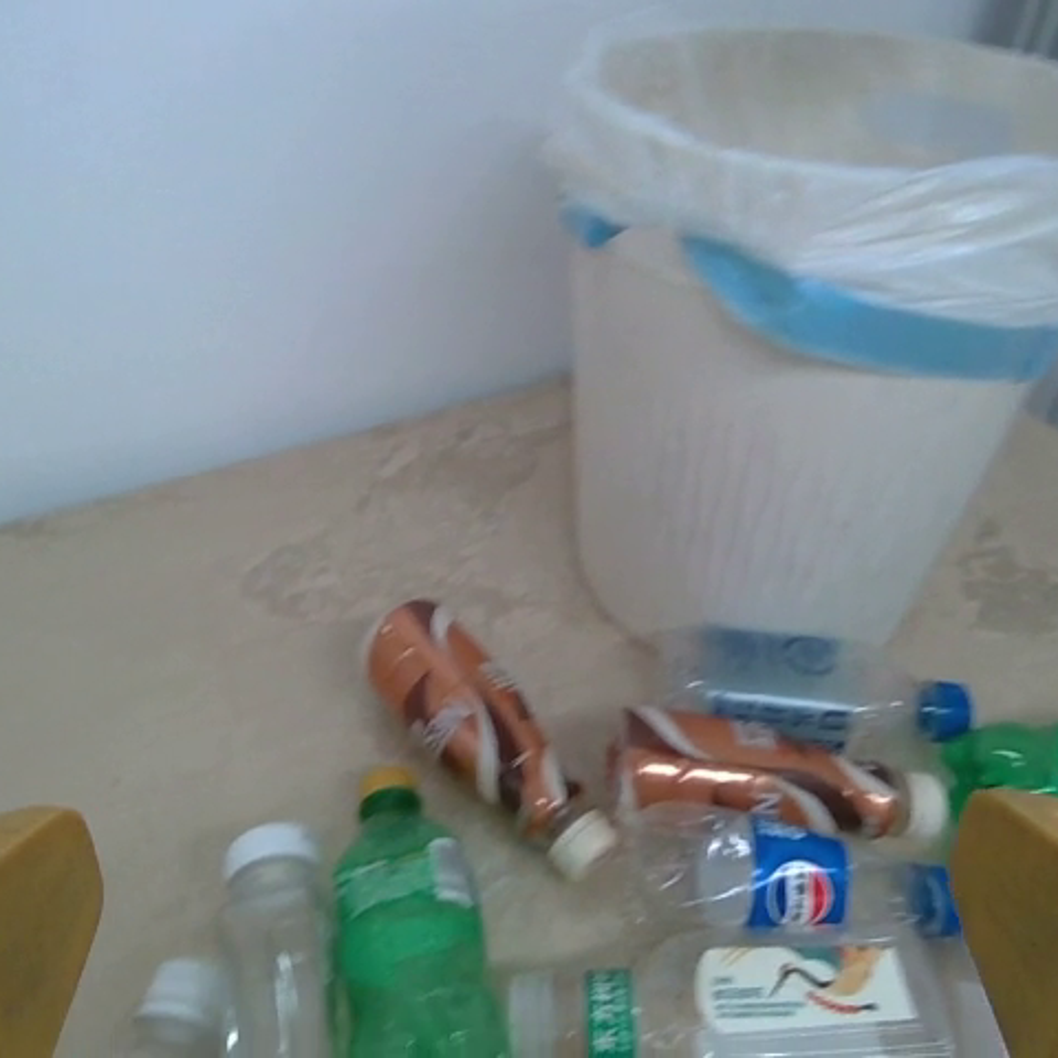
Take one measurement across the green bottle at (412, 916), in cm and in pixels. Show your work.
Real size ≈ 5.7 cm
Edge pixels: (338, 927), (478, 907)
Apparent size = √((478 − 338)² + (927 − 907)²) = 141 px
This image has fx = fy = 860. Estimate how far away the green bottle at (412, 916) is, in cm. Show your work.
Depth = focal length × real size / apparent size = 860 × 5.7 / 141 = 34.8 cm
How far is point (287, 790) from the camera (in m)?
0.453
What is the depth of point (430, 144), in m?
0.614
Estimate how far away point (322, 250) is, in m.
0.628
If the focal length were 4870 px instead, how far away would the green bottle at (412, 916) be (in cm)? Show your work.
Depth = focal length × real size / apparent size = 4870 × 5.7 / 141 = 196.9 cm
